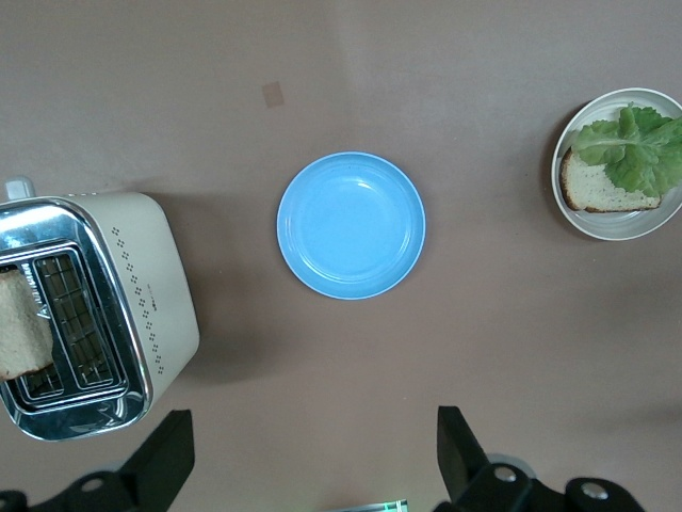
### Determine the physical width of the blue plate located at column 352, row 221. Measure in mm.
About 198 millimeters.

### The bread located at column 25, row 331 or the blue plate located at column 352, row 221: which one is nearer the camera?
The bread is closer to the camera.

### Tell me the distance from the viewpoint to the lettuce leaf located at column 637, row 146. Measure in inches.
About 20.8 inches from the camera.

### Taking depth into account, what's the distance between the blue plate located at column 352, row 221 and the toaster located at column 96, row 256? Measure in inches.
12.1 inches or so.

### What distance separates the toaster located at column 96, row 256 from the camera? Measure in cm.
39.3 centimeters or so.

